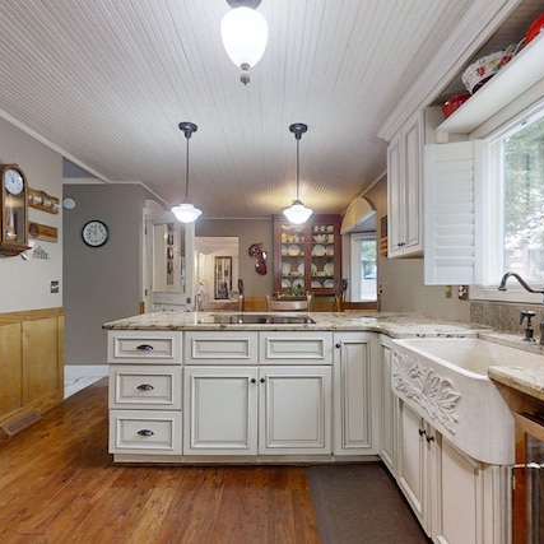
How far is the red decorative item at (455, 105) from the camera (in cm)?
218.9
